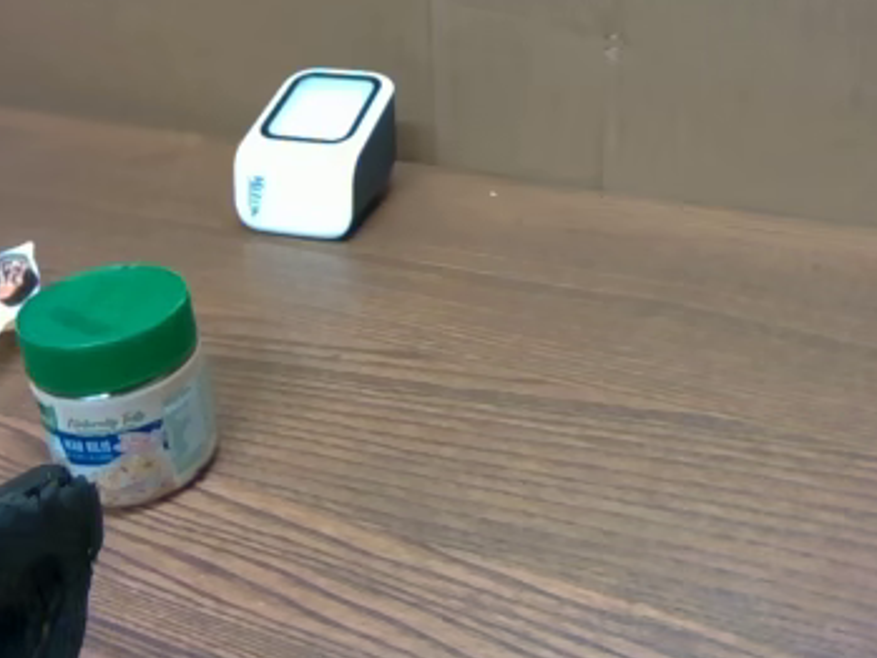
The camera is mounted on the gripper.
<question>How big is the sideways gap from the hand to the jar at (116, 370), and which way? Give it in centimetres.</question>
<answer>15.4 cm left</answer>
<question>What's the approach-axis offset to the jar at (116, 370) from the fingertips? Give it in centimetres.</question>
<answer>18.4 cm</answer>
